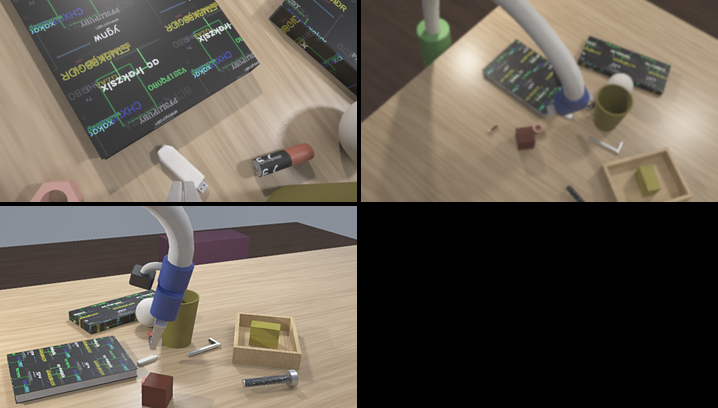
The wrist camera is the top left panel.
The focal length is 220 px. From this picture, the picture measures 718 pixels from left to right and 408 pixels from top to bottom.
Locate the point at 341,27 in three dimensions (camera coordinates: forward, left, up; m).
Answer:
(0.206, -0.155, 0.070)

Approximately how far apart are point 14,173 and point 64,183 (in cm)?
4.0

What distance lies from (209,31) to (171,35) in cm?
3.3

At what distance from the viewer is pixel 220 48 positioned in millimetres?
183

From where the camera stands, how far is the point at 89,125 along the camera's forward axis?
14.9cm

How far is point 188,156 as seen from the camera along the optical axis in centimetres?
17.2

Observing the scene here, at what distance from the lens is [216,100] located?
0.188 meters

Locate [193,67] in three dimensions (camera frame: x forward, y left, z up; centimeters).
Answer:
(17.4, -1.2, 2.7)

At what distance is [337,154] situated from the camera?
0.194 metres

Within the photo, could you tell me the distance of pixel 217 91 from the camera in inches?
7.51

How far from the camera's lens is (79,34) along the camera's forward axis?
0.544 feet

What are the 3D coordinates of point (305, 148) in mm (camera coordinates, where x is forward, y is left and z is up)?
(176, -104, -39)

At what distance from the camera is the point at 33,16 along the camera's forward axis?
16.4 cm

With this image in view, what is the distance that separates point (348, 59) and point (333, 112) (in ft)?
0.163

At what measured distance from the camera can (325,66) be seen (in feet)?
0.700
